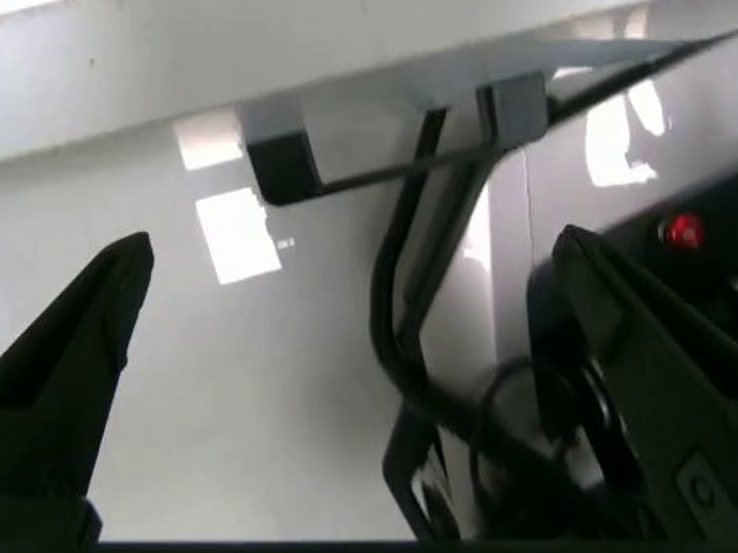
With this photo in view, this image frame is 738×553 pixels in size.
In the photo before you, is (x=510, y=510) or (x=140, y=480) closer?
(x=510, y=510)

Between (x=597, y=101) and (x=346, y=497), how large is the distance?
574 millimetres

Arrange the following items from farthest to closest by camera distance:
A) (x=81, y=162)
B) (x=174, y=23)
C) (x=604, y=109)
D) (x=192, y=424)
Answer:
(x=192, y=424) > (x=81, y=162) > (x=604, y=109) > (x=174, y=23)

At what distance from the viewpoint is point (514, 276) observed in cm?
42.5

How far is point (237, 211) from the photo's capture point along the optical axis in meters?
0.571

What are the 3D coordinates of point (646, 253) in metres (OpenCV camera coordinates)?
(0.216, -0.018, 0.439)

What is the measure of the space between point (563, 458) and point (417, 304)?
19.7cm

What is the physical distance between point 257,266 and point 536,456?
1.124 ft

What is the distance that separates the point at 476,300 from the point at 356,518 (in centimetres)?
45.8

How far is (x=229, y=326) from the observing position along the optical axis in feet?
2.054

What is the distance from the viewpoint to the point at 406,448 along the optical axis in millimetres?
480

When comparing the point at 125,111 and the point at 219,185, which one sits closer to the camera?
the point at 125,111

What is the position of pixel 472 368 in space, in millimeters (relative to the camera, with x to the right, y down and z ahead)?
(83, 76, 444)

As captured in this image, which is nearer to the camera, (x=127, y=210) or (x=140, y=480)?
(x=127, y=210)

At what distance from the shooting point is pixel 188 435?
26.00 inches

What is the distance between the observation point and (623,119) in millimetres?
406

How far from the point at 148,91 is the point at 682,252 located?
0.410 metres

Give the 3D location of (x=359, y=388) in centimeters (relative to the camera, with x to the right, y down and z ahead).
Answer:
(-1.4, 14.2, 68.1)

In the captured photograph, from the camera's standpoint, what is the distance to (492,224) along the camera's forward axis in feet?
1.352

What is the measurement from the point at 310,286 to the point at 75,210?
0.882ft

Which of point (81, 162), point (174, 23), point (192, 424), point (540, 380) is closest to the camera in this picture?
point (174, 23)

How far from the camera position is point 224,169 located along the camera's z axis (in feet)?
1.804

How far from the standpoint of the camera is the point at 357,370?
672mm
